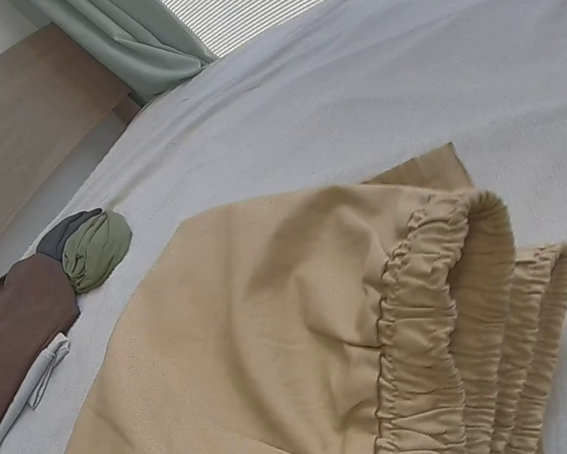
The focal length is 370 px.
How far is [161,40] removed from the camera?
1.20 meters

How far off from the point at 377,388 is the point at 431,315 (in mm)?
31

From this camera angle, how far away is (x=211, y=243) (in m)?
0.23

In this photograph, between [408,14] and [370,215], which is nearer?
[370,215]

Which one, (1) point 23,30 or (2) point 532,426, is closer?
(2) point 532,426

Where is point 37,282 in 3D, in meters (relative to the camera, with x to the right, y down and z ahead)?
(-0.336, 0.060, 0.442)

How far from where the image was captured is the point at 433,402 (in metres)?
0.10

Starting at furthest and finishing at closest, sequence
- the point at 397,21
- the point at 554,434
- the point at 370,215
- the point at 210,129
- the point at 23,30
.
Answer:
the point at 23,30
the point at 210,129
the point at 397,21
the point at 370,215
the point at 554,434

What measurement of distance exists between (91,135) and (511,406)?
4.338 ft

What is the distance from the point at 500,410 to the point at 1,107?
4.224 ft

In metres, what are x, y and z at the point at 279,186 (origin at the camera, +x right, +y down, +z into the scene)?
(-0.003, -0.034, 0.318)

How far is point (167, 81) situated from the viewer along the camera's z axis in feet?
4.04

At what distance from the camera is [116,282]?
0.39 metres

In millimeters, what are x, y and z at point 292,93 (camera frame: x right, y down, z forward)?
(14, -171, 487)

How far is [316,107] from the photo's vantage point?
0.40 metres

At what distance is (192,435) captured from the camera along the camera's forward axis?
13.2cm

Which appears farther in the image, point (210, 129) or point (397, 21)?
point (210, 129)

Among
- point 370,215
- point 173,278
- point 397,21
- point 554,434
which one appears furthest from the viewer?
point 397,21

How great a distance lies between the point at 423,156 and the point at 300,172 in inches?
4.78

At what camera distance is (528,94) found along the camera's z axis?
235mm

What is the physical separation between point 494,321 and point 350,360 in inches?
2.02

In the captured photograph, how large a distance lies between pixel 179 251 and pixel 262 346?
117mm

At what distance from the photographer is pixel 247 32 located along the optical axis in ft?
4.06
